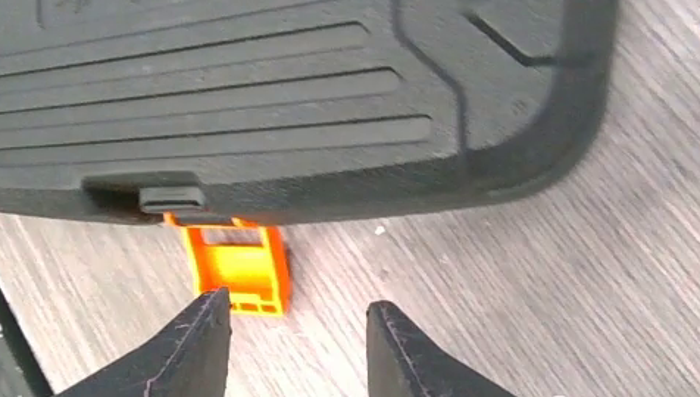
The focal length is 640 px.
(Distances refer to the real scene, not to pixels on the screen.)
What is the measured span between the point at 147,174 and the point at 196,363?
0.092 m

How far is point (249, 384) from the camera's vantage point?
9.59 inches

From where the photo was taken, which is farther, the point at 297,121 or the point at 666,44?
the point at 666,44

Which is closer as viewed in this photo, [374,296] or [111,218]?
[111,218]

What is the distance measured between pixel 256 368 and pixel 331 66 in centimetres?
13.2

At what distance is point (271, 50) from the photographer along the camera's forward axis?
6.59 inches

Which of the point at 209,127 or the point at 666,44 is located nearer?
the point at 209,127

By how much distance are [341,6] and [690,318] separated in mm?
135

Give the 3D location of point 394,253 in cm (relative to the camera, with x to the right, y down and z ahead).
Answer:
(1.5, 1.9, 22.3)

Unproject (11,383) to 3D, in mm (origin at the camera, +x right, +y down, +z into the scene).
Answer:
(-163, 88, 288)

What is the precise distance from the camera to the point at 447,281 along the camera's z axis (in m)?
0.216

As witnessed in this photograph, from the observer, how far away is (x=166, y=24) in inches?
7.08

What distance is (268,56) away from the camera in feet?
0.550

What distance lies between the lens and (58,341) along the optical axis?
0.916ft

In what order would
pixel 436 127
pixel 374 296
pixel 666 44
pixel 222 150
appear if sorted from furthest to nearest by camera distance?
pixel 374 296
pixel 666 44
pixel 222 150
pixel 436 127

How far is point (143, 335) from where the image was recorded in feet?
0.860

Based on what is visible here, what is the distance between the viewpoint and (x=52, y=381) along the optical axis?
0.919ft

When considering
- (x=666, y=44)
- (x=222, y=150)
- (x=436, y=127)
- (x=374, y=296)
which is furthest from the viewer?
(x=374, y=296)

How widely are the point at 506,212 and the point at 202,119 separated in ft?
0.333

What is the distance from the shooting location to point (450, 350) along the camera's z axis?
21.5 cm

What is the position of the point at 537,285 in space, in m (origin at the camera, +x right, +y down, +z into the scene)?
(0.059, 0.028, 0.206)

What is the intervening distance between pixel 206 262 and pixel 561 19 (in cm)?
15.6

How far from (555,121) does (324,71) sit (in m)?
0.056
